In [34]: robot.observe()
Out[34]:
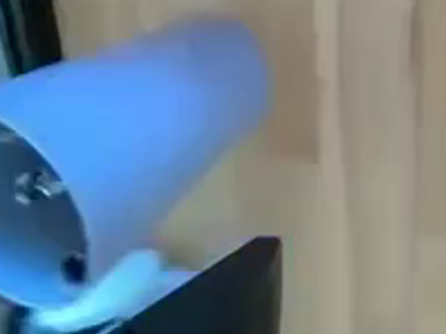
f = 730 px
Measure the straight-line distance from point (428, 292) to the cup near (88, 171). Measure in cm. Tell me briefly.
Around 18.0 cm, point to point.

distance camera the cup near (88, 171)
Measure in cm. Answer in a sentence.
That's 23.0 cm.

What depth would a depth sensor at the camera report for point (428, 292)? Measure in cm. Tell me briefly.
33.2 cm.

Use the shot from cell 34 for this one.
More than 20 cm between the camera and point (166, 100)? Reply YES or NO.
YES

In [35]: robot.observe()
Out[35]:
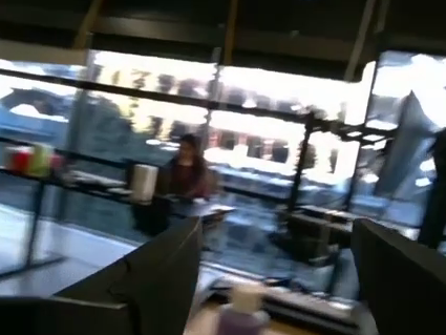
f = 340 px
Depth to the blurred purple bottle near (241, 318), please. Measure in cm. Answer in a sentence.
The blurred purple bottle near (241, 318) sits about 32.8 cm away.

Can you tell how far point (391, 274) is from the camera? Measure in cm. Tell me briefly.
Around 7.9 cm.

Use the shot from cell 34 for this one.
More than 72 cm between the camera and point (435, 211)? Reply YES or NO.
NO

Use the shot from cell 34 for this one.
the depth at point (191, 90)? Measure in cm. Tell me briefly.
Approximately 28.1 cm.

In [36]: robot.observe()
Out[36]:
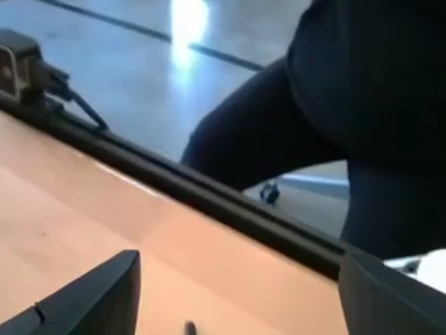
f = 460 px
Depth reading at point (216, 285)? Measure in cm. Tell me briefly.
About 25.4 cm.

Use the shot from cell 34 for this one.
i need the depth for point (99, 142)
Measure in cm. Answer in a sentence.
It's about 23.8 cm away.

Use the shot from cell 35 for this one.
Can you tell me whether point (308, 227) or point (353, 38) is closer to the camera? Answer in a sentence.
Point (308, 227) is nearer the lens.

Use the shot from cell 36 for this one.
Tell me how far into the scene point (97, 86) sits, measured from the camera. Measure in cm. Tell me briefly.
Estimated at 207.8 cm.

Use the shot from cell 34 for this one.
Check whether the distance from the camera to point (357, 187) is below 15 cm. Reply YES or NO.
NO

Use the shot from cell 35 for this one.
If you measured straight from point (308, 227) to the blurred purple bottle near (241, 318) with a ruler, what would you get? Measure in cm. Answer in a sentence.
The distance is about 87.2 cm.

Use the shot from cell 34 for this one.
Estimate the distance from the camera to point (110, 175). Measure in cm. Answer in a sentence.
It's about 23.7 cm away.

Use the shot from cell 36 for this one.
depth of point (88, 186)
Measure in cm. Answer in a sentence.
Point (88, 186) sits about 31.1 cm away.

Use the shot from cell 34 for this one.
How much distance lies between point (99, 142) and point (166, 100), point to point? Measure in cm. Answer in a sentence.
I get 4.0 cm.

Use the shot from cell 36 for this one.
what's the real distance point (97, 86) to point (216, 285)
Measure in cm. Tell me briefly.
Estimated: 196.1 cm.

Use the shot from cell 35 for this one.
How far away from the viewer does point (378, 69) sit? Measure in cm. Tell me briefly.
Maybe 311.0 cm.

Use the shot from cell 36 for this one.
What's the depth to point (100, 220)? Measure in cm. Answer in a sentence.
I'd say 28.6 cm.

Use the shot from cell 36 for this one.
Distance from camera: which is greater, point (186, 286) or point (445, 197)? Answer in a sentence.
Point (445, 197) is further.

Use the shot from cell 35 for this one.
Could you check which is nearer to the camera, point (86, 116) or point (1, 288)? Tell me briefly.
Closer: point (1, 288)

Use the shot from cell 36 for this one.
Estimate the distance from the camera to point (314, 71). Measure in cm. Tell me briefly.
About 61.7 cm from the camera.

